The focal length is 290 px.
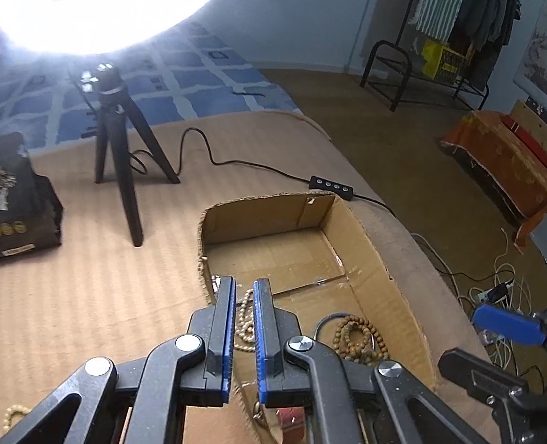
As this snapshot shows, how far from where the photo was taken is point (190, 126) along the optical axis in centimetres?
48.1

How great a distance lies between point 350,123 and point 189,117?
1.03m

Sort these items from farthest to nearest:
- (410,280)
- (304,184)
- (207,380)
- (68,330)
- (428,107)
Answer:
(428,107) → (304,184) → (410,280) → (68,330) → (207,380)

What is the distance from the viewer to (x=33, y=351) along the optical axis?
0.641ft

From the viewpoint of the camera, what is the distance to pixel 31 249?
25.5 cm

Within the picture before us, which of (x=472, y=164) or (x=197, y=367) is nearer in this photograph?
(x=197, y=367)

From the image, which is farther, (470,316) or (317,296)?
(470,316)

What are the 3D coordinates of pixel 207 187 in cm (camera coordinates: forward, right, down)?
(39.8, -9.3, -4.9)

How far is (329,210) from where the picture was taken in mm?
353

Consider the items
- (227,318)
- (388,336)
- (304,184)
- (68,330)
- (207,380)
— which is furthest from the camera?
(304,184)

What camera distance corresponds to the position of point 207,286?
0.24 m

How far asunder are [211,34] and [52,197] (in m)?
1.04

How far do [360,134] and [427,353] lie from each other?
1.23m

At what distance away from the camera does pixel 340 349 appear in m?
0.26

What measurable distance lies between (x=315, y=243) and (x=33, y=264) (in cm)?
35.0

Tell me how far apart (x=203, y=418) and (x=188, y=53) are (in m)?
0.95

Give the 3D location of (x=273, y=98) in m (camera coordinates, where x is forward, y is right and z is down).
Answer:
(0.643, 0.003, -0.291)

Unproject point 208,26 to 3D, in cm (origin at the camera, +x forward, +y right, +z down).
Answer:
(128.0, -32.1, -105.1)

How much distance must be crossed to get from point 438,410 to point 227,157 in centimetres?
43.9

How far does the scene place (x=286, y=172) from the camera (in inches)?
17.86

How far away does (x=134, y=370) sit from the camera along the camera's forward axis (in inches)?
2.64

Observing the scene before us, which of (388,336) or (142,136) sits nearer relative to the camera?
(388,336)

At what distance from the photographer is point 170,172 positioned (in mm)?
377
